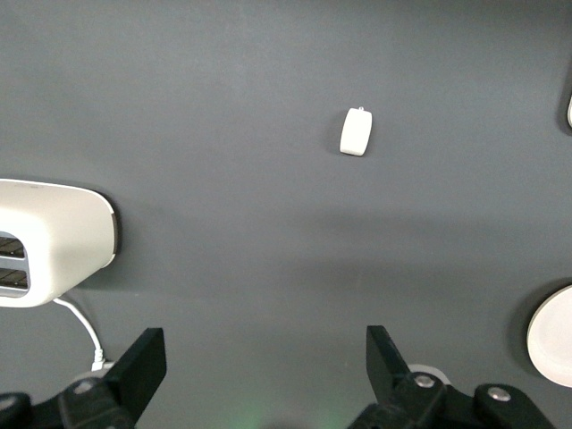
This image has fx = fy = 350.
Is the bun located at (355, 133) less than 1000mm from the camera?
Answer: yes
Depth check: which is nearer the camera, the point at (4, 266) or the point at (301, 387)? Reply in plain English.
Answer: That would be the point at (4, 266).
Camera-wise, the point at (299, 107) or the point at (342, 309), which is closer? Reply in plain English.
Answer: The point at (299, 107) is closest.
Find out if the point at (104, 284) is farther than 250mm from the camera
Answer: yes
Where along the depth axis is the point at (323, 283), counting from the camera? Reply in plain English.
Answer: 577mm.
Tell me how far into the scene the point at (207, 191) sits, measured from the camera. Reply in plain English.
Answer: Looks like 547mm.
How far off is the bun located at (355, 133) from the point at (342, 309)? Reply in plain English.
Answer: I'd say 292mm.
